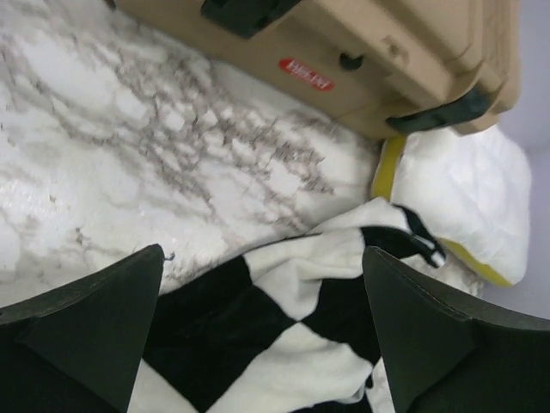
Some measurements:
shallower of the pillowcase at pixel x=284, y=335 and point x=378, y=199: The pillowcase at pixel x=284, y=335
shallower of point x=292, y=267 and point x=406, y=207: Point x=292, y=267
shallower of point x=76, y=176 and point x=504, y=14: Point x=76, y=176
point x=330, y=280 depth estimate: 15.6 in
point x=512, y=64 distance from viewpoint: 15.1 in
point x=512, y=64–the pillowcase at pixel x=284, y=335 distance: 15.9 in
